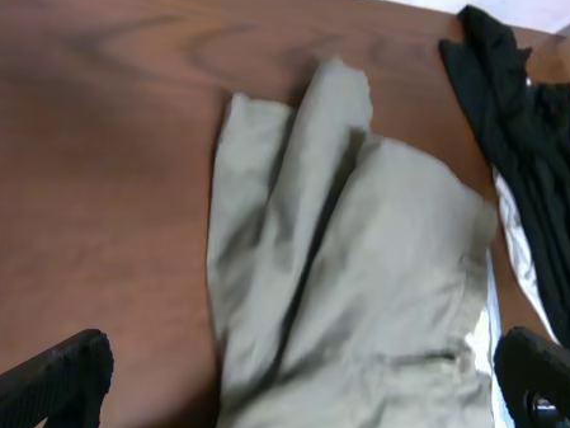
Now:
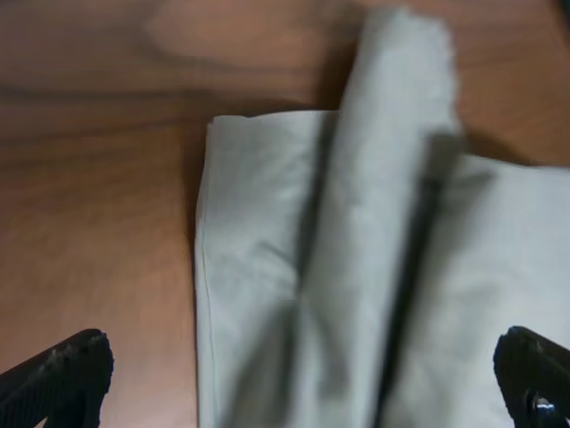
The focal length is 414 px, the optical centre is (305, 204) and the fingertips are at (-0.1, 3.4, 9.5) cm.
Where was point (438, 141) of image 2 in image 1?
[357, 135]
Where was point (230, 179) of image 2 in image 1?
[238, 129]
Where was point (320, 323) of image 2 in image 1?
[279, 207]
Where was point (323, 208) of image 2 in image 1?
[286, 154]
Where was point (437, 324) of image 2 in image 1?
[344, 215]
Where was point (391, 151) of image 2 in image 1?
[327, 129]
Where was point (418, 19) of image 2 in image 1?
[350, 67]
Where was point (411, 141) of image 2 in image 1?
[340, 129]
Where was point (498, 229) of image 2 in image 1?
[382, 172]
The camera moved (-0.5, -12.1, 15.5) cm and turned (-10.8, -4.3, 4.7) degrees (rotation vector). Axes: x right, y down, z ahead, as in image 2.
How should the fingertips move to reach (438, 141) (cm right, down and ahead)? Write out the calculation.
Match in image 1: (357, 135)
Lens distortion: small
With the camera's turn undone = (357, 135) rotated by (10.8, 4.3, -4.7) degrees = (383, 44)
Parallax in y = 44 - 141 = -97 px
Pixels from centre = 44 - 204 = -160 px
Depth = (focal length * move down - pixels from centre * move ahead) / parallax = (414 * (-12.1) - (-160) * 15.5) / (-97) = (-5009.4 - (-2480)) / (-97) = -2529.4 / (-97) = 26.1 cm
Right of the camera = (x - centre x) * depth / focal length = (438 - 305) * 26.1 / 414 = 8.4 cm
Down from the camera = (y - centre y) * depth / focal length = (141 - 204) * 26.1 / 414 = -4.0 cm
From the fingertips = (right, down, depth) - fingertips = (8.4, -4.0, 26.1) - (-0.1, 3.4, 9.5) = (8.5, -7.4, 16.6) cm
If I closed now, would that point be between the fingertips? no
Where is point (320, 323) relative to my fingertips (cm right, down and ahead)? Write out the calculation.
Match in image 1: (279, 207)
Lens distortion: small
With the camera's turn undone = (279, 207) rotated by (10.8, 4.3, -4.7) degrees = (307, 129)
Parallax in y = 129 - 323 = -194 px
Pixels from centre = 129 - 204 = -75 px
Depth = (focal length * move down - pixels from centre * move ahead) / parallax = (414 * (-12.1) - (-75) * 15.5) / (-194) = (-5009.4 - (-1162.5)) / (-194) = -3846.9 / (-194) = 19.8 cm
Right of the camera = (x - centre x) * depth / focal length = (320 - 305) * 19.8 / 414 = 0.7 cm
Down from the camera = (y - centre y) * depth / focal length = (323 - 204) * 19.8 / 414 = 5.7 cm
From the fingertips = (right, down, depth) - fingertips = (0.7, 5.7, 19.8) - (-0.1, 3.4, 9.5) = (0.8, 2.3, 10.3) cm
If I closed now, would that point be between the fingertips? no
